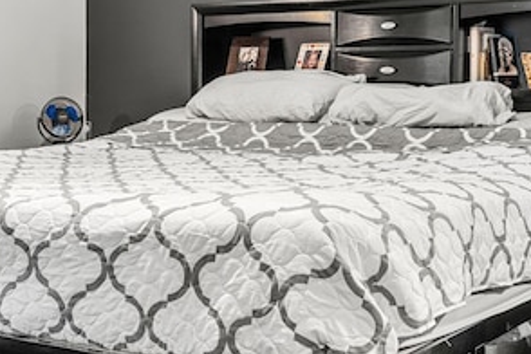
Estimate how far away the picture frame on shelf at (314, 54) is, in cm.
427.7
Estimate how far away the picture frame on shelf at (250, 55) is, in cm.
446.5
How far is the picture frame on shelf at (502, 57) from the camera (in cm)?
378.3
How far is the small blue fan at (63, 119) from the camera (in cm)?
466.4
